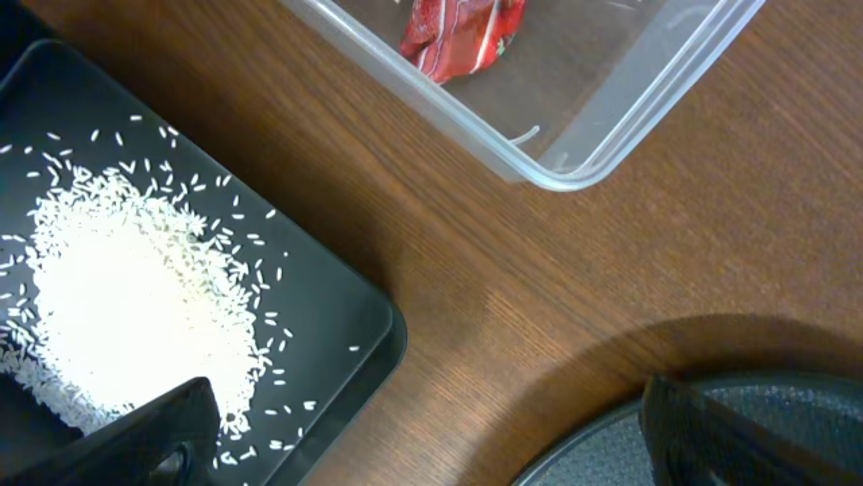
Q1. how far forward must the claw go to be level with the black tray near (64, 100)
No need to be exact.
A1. 175 mm

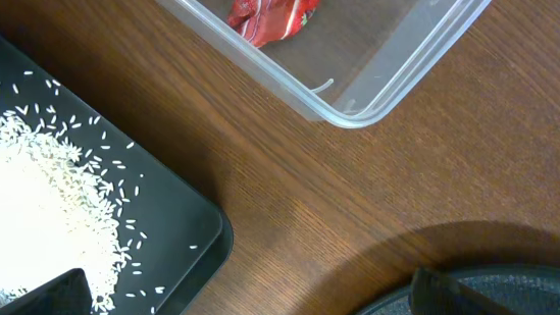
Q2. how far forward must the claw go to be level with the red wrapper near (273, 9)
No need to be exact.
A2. 169 mm

